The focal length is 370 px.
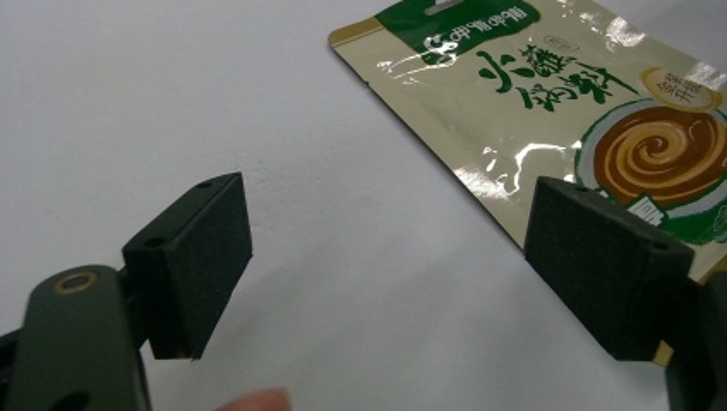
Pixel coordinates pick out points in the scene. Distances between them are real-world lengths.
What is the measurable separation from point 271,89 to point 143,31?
0.080 meters

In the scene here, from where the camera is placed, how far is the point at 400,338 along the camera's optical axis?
11.2 cm

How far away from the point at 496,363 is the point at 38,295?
0.358 ft

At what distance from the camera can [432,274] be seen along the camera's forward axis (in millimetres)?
123

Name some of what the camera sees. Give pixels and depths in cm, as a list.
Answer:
- packet [556,103]: 15.0 cm

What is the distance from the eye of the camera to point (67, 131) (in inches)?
5.94

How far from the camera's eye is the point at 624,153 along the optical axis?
0.436 ft

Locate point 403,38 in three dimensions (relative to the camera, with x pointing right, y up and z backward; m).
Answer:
(0.019, 0.081, -0.179)

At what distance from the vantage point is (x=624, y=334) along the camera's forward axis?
0.234 ft

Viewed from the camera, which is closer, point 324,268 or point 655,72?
point 324,268

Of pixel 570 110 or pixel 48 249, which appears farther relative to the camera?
pixel 570 110

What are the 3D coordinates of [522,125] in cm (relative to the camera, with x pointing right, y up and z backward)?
(6.2, 3.1, -14.6)

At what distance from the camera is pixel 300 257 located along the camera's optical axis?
0.125 m

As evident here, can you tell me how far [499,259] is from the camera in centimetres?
12.6

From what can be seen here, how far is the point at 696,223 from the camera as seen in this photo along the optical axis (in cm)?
12.1

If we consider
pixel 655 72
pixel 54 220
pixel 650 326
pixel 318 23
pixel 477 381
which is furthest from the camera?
pixel 318 23

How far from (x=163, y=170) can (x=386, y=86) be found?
9.8 cm

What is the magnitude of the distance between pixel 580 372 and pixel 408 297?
0.054m
